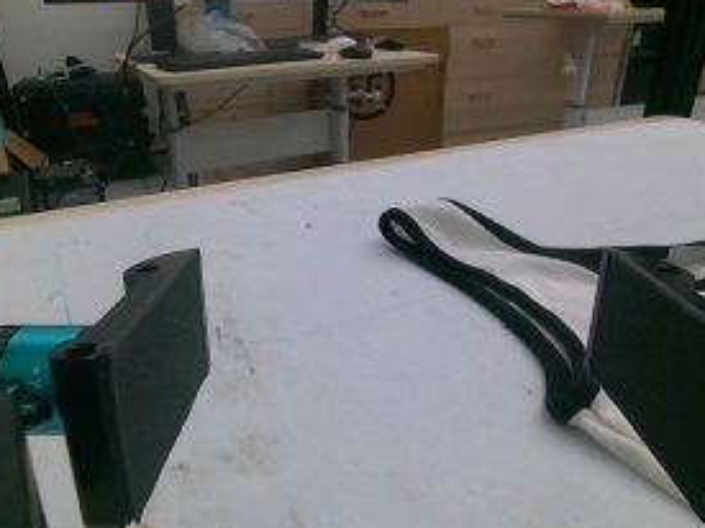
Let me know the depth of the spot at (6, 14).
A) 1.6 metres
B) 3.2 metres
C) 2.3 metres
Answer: C)
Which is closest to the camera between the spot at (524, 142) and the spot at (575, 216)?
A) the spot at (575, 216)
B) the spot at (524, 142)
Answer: A)
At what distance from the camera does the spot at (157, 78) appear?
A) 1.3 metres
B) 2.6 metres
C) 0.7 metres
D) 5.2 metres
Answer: A)
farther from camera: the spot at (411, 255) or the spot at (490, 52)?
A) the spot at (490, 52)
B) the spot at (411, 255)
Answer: A)
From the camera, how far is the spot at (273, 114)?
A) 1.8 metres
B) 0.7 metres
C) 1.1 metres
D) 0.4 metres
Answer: A)
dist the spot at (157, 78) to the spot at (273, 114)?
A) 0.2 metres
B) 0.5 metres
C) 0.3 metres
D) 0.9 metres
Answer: B)
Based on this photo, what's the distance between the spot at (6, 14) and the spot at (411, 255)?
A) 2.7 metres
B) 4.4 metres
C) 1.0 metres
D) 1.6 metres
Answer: A)
